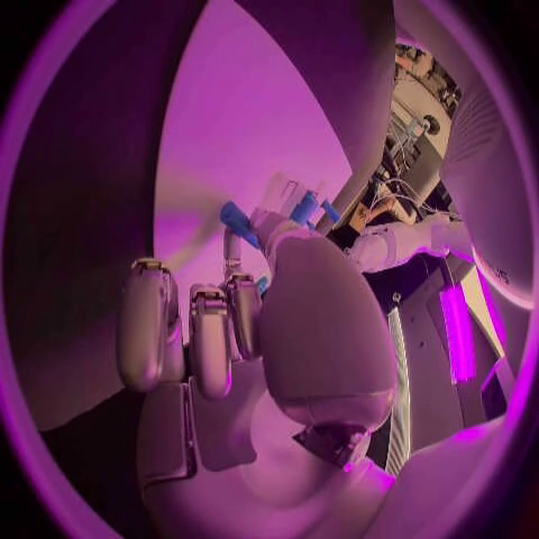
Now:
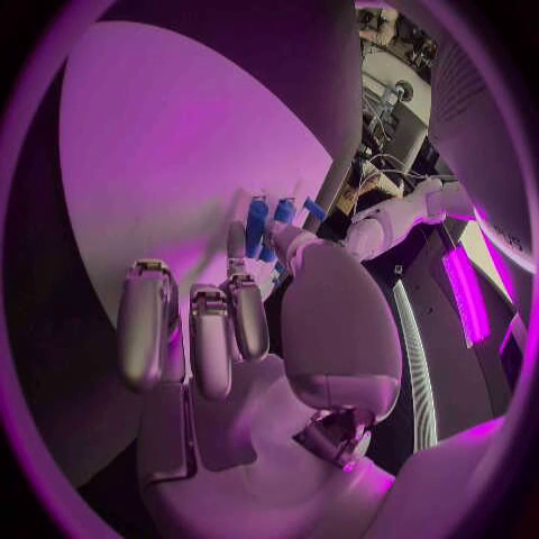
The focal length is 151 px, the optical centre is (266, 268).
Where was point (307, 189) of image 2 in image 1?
[326, 189]
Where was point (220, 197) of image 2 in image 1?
[263, 169]
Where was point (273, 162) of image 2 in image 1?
[306, 156]
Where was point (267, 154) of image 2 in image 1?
[303, 148]
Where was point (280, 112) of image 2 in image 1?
[319, 117]
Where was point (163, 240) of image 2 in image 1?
[215, 186]
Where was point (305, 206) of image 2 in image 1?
[322, 206]
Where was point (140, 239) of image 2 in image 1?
[200, 177]
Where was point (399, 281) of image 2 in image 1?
[395, 308]
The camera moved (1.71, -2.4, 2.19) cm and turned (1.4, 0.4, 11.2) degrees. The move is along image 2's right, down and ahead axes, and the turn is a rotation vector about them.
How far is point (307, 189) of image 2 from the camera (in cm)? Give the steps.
Match in image 1: (326, 189)
Lens distortion: too large to triangulate
Depth ≈ 24.6 cm
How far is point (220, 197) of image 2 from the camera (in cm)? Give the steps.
Match in image 1: (263, 169)
Lens distortion: too large to triangulate
Depth ≈ 10.4 cm
